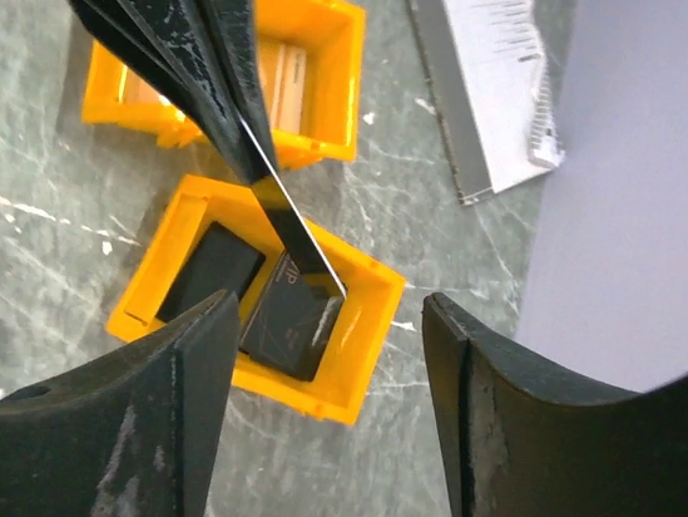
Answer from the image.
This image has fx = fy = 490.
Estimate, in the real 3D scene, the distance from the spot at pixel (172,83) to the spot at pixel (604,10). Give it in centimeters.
approximately 66.5 cm
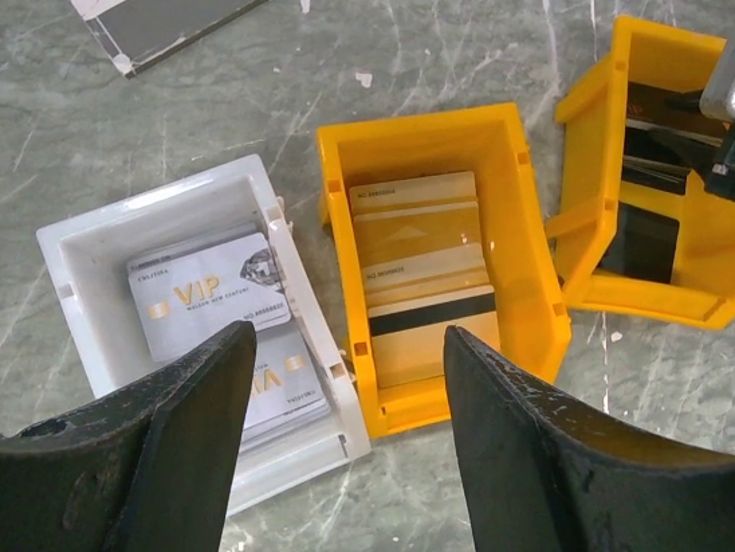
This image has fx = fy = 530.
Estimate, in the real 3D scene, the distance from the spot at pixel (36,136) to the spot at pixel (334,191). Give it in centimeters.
approximately 21.6 cm
